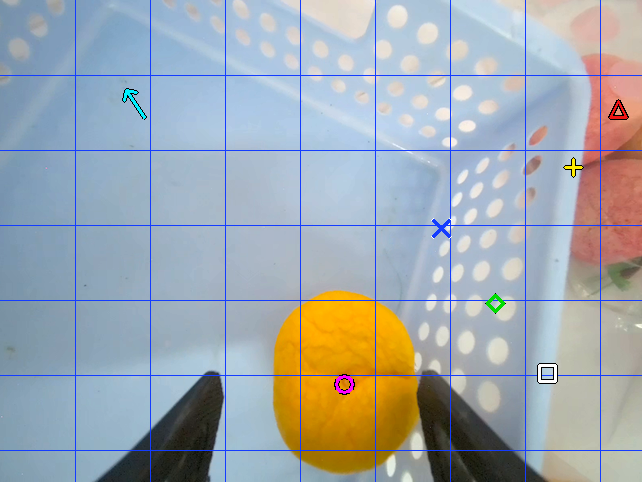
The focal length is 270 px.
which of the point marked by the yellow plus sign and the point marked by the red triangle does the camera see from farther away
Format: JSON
{"value": "point marked by the red triangle"}
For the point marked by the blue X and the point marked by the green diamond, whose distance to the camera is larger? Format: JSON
{"value": "point marked by the blue X"}
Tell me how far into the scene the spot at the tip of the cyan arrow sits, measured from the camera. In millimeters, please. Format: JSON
{"value_mm": 154}
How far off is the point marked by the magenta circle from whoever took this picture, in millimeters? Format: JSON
{"value_mm": 98}
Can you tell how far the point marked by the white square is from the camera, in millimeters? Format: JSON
{"value_mm": 87}
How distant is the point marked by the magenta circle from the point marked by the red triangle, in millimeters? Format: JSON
{"value_mm": 201}
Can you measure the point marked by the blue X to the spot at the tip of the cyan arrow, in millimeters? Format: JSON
{"value_mm": 201}
